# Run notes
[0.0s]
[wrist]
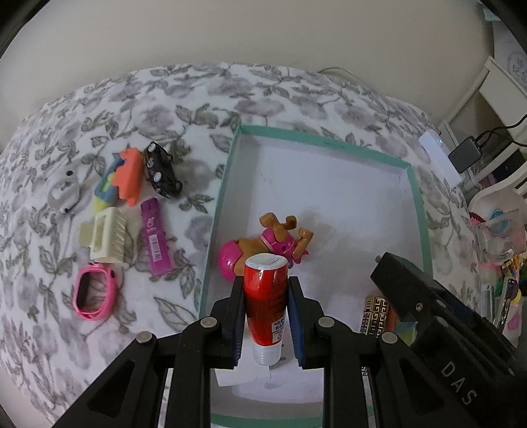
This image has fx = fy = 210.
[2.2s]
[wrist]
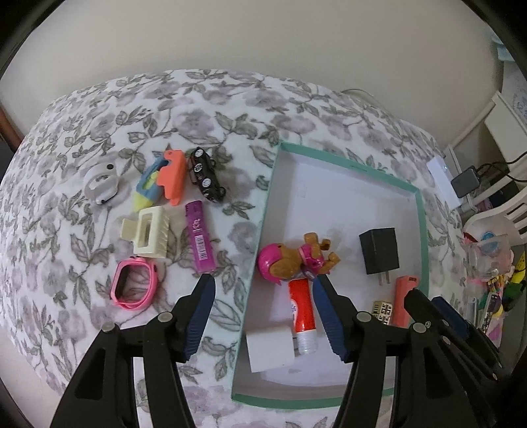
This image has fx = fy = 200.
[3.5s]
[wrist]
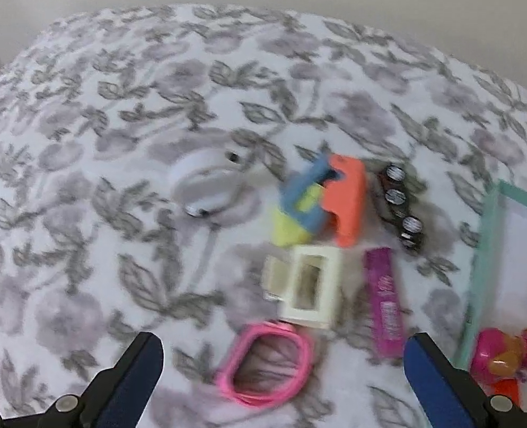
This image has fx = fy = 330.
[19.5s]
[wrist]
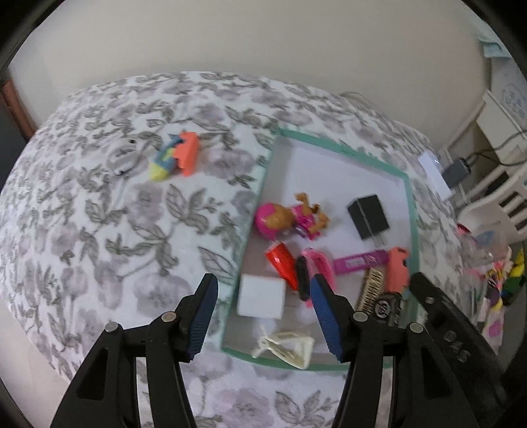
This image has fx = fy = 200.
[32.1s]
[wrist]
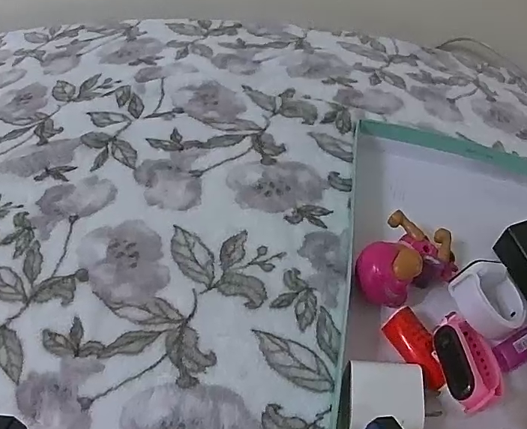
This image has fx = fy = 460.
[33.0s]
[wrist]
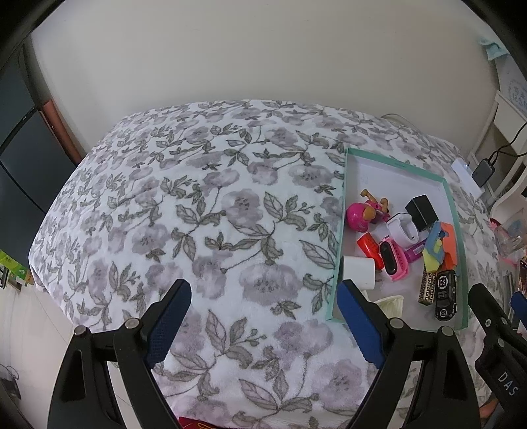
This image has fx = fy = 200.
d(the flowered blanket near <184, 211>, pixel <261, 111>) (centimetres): 33.9
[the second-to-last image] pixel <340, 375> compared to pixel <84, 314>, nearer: pixel <340, 375>
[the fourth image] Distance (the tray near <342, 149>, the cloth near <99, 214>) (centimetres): 38.0
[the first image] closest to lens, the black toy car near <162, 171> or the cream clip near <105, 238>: cream clip
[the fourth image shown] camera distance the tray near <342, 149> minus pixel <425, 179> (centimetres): -4.5
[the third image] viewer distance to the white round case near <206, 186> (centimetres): 25.8
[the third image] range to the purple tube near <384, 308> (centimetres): 20.6
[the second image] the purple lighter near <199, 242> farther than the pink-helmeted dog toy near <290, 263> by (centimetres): 2.9
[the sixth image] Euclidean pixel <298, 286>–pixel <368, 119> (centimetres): 47.5
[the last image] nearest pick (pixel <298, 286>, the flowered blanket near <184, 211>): pixel <298, 286>
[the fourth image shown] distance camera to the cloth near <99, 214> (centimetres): 22.5
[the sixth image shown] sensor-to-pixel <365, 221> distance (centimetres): 24.7
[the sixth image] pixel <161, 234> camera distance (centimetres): 30.4
